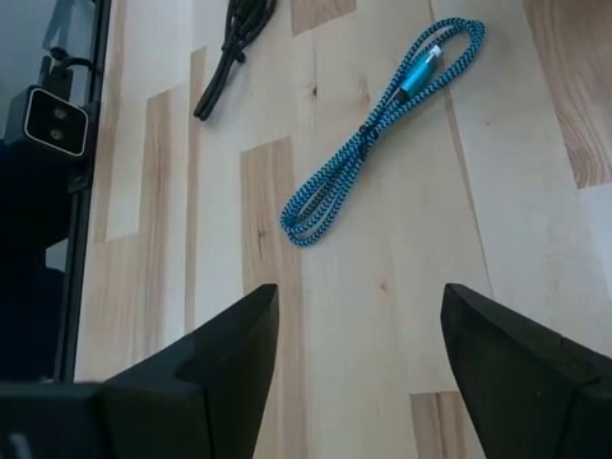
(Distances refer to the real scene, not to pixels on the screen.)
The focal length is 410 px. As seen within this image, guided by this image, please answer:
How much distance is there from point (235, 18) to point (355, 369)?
0.245 meters

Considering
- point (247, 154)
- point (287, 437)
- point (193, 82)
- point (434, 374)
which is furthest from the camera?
point (193, 82)

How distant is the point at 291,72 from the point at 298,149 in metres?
0.058

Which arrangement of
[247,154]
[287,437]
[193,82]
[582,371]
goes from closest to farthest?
[582,371] → [287,437] → [247,154] → [193,82]

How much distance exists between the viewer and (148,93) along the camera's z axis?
330 millimetres

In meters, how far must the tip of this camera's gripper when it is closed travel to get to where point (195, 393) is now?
0.058

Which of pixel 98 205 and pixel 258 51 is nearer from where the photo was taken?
pixel 258 51

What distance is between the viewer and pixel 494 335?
0.245 ft

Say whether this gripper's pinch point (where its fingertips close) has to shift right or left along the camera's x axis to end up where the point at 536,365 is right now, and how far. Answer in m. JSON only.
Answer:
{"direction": "right", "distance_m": 0.022}

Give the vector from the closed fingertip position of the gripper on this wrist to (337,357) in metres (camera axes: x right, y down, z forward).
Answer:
(0.002, 0.045, 0.097)

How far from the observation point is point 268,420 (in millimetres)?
214

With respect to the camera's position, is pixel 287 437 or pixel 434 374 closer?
pixel 434 374

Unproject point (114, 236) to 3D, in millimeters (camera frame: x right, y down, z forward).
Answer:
(-140, 5, 305)

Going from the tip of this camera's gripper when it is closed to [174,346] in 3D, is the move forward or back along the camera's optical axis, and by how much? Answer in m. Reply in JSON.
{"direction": "back", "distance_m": 0.035}

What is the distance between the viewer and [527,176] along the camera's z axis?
0.187 meters

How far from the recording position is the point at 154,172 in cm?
30.3

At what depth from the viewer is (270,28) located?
288 mm

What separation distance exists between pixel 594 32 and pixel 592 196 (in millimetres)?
83

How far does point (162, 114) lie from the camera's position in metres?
0.316

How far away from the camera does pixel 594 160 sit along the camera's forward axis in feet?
0.578

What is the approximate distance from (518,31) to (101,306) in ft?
1.015

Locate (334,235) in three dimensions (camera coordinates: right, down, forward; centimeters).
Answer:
(1.6, 0.3, 22.4)

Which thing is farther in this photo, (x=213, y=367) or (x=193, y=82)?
(x=193, y=82)

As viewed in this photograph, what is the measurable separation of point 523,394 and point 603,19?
207mm

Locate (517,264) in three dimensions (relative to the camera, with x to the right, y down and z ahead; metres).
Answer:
(0.094, 0.016, 0.180)

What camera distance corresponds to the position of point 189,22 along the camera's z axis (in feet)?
1.087

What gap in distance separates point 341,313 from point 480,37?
0.524 ft
